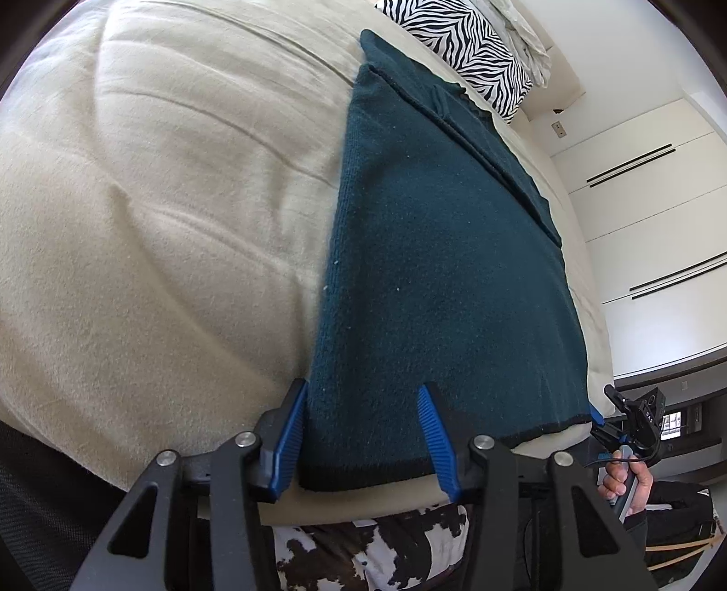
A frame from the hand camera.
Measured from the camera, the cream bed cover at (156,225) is 85 millimetres away.
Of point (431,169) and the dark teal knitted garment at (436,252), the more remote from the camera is point (431,169).
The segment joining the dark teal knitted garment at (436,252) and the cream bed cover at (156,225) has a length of 157 millimetres.
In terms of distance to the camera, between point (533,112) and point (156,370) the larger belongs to point (533,112).
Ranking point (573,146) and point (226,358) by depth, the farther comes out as point (573,146).
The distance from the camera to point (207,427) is 78 millimetres.
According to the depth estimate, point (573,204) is 1751 millimetres from the camera.
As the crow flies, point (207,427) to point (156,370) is 26 millimetres.
